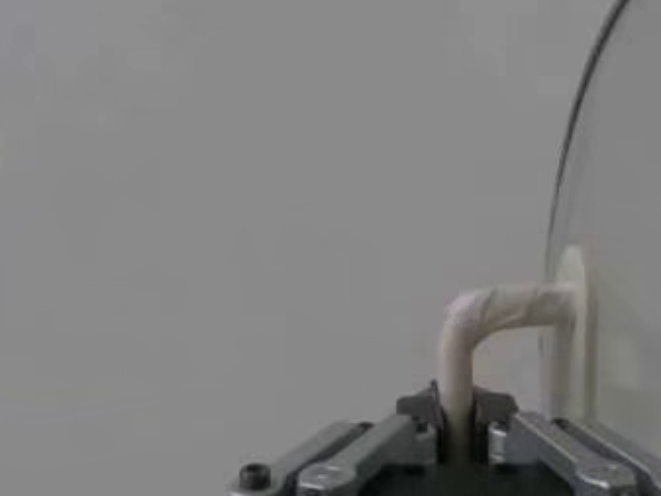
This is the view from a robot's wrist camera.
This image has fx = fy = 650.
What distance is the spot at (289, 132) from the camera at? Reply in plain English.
The depth at the spot at (289, 132) is 574 mm.

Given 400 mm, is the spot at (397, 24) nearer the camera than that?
nope

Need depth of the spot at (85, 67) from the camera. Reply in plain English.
The camera is separated from the spot at (85, 67) by 612 mm.

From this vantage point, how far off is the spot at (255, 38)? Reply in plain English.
From the viewpoint of this photo, the spot at (255, 38) is 573 mm away.

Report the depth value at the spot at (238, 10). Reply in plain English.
In this image, the depth of the spot at (238, 10) is roughly 574 mm.

